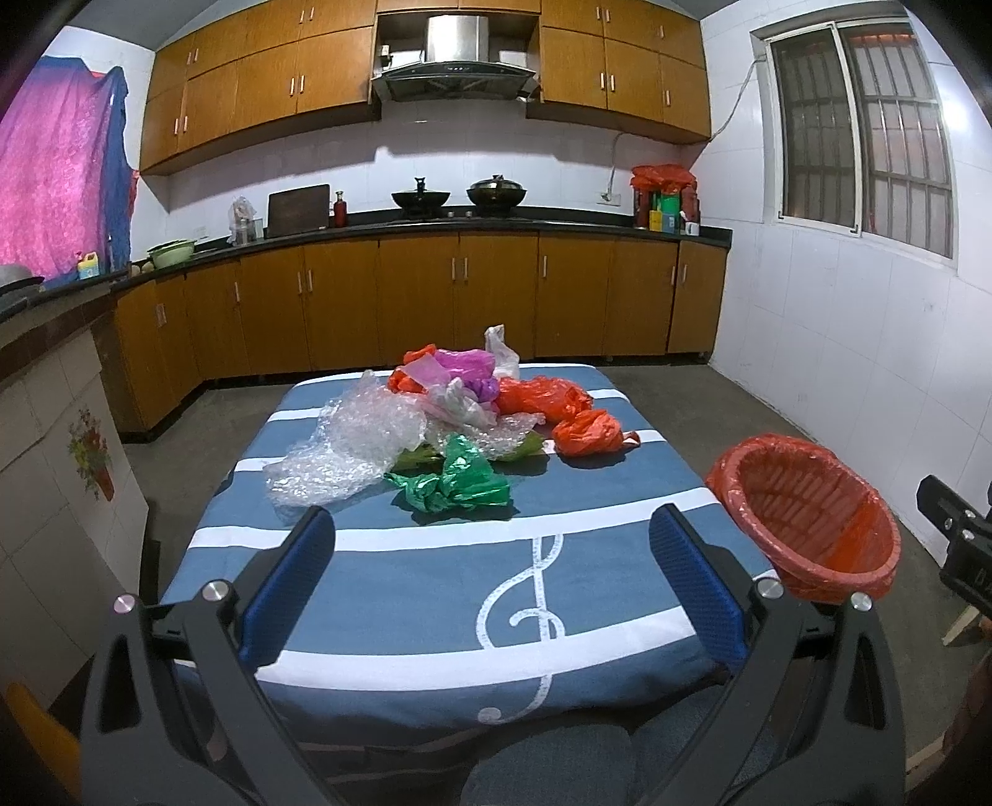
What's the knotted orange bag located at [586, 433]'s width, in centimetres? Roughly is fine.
5
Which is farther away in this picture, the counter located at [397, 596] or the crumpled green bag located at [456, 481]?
crumpled green bag
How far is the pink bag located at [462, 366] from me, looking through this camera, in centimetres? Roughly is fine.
40
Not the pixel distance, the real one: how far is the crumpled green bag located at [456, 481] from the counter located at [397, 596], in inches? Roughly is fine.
5
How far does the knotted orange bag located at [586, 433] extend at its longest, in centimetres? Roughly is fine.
8
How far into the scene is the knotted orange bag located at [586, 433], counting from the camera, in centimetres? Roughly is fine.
41
